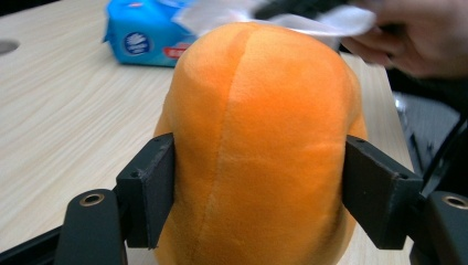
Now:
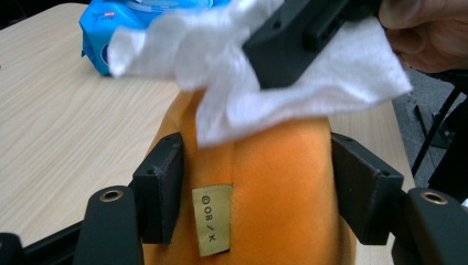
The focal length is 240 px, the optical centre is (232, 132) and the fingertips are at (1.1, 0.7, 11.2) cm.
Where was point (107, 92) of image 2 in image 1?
[124, 79]
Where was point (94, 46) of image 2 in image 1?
[117, 34]
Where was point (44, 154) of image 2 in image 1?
[54, 133]
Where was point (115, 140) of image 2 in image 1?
[128, 125]
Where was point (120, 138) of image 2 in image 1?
[134, 124]
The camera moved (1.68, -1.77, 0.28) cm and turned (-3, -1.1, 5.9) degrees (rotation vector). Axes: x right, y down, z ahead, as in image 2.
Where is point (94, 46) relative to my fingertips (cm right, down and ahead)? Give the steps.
Match in image 1: (117, 34)
Lens distortion: small
With the camera's turn undone = (117, 34) rotated by (3, 1.1, -5.9) degrees = (110, 32)
Shift in x = 110 - 94 = 16 px
Pixels from centre = 110 - 232 = -122 px
Depth = (focal length * move right - pixels from centre * move ahead) / shift = (240 * 1.68 - (-122) * 0.28) / 16 = (403.2 - (-34.16)) / 16 = 437.36 / 16 = 27.3 cm
Right of the camera: about -15.9 cm
Down from the camera: about -9.8 cm
Offset = (right, down, depth) - fingertips = (-15.9, -9.8, 27.3) - (1.1, 0.7, 11.2) = (-17.0, -10.5, 16.1) cm
If I closed now, would that point be between the fingertips? no
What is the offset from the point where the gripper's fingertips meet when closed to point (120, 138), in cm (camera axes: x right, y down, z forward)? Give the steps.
Match in image 1: (134, 124)
Lens distortion: small
With the camera's turn undone = (134, 124) rotated by (3, 1.1, -5.9) degrees = (138, 121)
Shift in x = 138 - 120 = 18 px
Pixels from centre = 138 - 232 = -94 px
Depth = (focal length * move right - pixels from centre * move ahead) / shift = (240 * 1.68 - (-94) * 0.28) / 18 = (403.2 - (-26.32)) / 18 = 429.52 / 18 = 23.9 cm
Right of the camera = (x - centre x) * depth / focal length = (120 - 232) * 23.9 / 240 = -11.2 cm
Down from the camera = (y - centre y) * depth / focal length = (138 - 132) * 23.9 / 240 = 0.6 cm
Offset = (right, down, depth) - fingertips = (-11.2, 0.6, 23.9) - (1.1, 0.7, 11.2) = (-12.3, -0.1, 12.7) cm
If I closed now, would that point be between the fingertips? no
